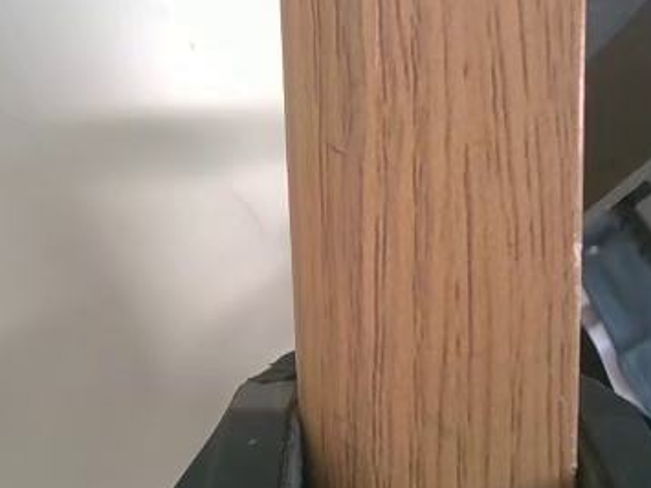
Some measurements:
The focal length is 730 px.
Is the distance from the camera to the point at (x=85, y=252) smaller than the distance from the camera to the point at (x=551, y=292)?
no
What's the range from the camera to the point at (x=483, y=382) (inches)?
2.6
Depth of the point at (x=417, y=257) from the viewer (inches)?
2.7
How far into the scene is the point at (x=419, y=461), counting from the camera (inches)?
2.6
How far is the point at (x=376, y=112) from me, looking through this camera (inches)?
2.7
Looking at this photo, what's the depth of the point at (x=562, y=404) (inches)?
2.6
Find the real distance, not the image one, between the point at (x=417, y=257) and the point at (x=85, y=252). Report lengths in inches.
7.2
